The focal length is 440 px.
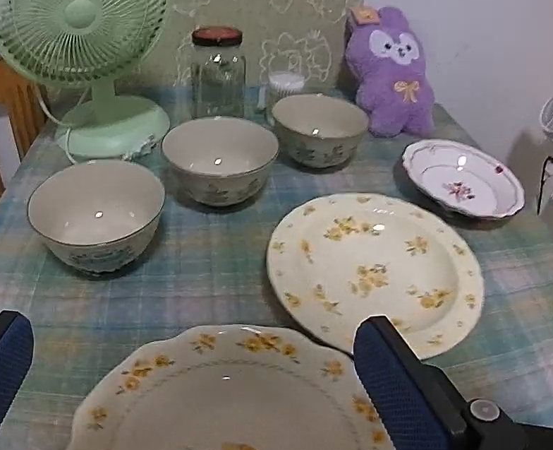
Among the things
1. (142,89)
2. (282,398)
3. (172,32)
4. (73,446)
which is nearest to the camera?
(73,446)

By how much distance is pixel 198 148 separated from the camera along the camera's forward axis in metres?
0.487

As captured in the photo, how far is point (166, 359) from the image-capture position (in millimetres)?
293

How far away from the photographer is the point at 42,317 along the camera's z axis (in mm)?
334

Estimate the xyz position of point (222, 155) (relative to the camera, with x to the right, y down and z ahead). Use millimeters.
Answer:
(-62, -80, 496)

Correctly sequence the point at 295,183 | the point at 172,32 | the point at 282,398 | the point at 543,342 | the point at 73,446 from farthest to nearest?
the point at 172,32
the point at 295,183
the point at 543,342
the point at 282,398
the point at 73,446

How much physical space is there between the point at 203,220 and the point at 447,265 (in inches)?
10.14

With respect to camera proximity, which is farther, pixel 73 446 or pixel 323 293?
pixel 323 293

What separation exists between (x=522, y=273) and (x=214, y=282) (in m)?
0.340

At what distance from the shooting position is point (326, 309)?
0.343m

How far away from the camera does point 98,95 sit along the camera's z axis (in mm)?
551

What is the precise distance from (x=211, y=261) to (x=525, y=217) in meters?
0.418

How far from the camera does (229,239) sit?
1.451 ft

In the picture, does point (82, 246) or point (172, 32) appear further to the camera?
point (172, 32)

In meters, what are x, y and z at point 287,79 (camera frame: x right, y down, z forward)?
(0.020, -0.210, 0.608)

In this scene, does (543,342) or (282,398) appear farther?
(543,342)

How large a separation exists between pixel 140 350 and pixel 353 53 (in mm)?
553

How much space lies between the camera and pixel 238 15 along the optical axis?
0.647 meters

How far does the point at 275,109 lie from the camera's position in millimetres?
537

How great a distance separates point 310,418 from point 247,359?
0.213 ft

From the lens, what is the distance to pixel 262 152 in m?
0.479

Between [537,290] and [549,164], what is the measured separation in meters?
0.476

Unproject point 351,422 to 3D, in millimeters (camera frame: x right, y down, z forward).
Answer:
(57, 136, 277)
